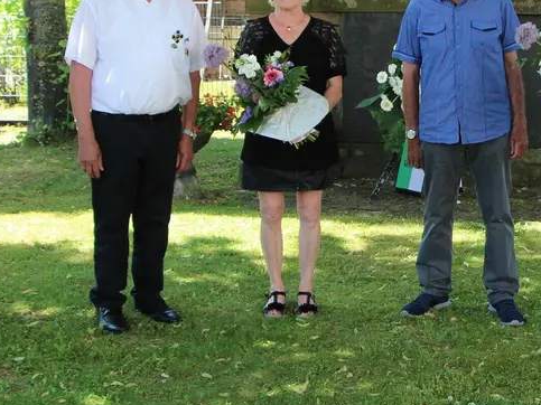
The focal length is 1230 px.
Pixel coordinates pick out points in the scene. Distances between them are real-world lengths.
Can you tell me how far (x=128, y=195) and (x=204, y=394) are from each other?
134 cm

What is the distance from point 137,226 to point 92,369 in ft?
3.09

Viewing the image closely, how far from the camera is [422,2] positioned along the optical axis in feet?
21.2

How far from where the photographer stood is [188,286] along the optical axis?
7420mm

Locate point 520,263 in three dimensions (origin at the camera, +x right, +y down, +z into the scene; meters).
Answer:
(1.60, 0.39, 7.80)

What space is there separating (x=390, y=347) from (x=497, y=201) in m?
1.01

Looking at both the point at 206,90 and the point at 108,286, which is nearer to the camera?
the point at 108,286

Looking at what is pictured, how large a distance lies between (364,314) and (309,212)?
644mm

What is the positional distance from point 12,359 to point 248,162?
1528 millimetres

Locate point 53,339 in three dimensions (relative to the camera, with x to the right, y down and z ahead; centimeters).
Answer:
(-107, 68, 640)

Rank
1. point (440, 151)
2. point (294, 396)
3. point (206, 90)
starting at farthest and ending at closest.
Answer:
point (206, 90)
point (440, 151)
point (294, 396)

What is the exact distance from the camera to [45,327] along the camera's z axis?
6.64 meters

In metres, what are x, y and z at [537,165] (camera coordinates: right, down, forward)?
(2.20, -0.30, 10.00)

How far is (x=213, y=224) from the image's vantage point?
9245 millimetres

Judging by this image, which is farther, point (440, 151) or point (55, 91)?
point (55, 91)

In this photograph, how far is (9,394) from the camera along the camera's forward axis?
221 inches

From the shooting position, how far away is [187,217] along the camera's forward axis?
950 cm

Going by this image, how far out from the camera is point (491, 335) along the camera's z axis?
622 cm

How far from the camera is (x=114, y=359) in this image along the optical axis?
6.07m

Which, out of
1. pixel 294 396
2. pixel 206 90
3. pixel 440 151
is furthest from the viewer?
pixel 206 90

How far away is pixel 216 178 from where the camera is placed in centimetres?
1118

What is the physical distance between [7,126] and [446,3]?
31.0 ft

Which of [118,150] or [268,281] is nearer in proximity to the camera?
[118,150]
